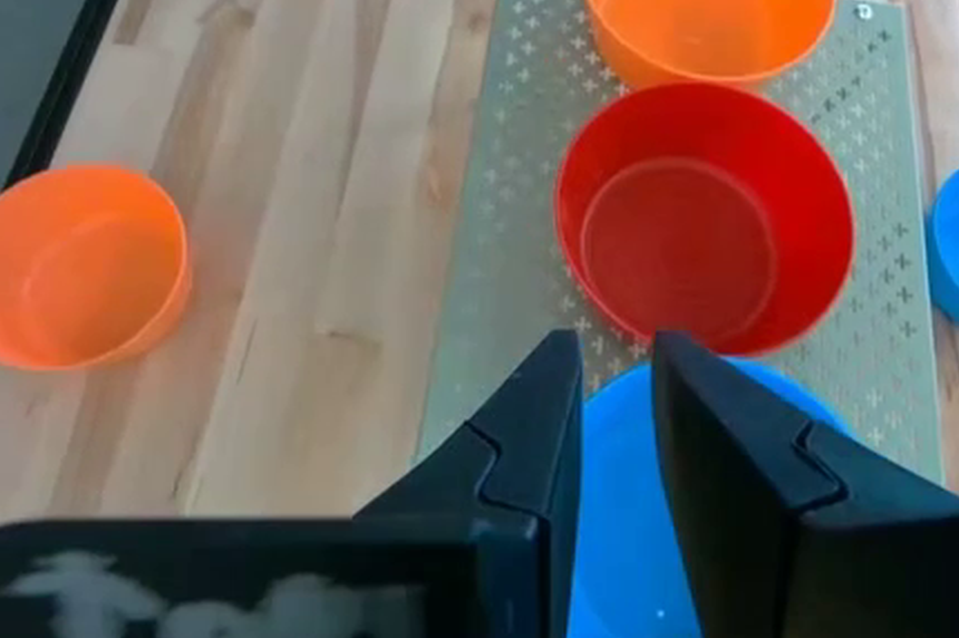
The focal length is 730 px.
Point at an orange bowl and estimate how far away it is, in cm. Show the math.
Pixel: (72, 250)
Edge pixels: (56, 171), (81, 366)
Span in pixels = sqrt((81 - 56)^2 + (366 - 171)^2) = 197 px
Real span: about 11.1 cm
Depth = focal length * real span / span in pixels = 730 * 11.1 / 197 = 41.1 cm
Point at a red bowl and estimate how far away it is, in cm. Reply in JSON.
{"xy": [703, 195], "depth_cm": 32.7}
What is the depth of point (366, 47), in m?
0.510
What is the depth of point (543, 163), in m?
0.338
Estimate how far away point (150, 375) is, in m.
0.416
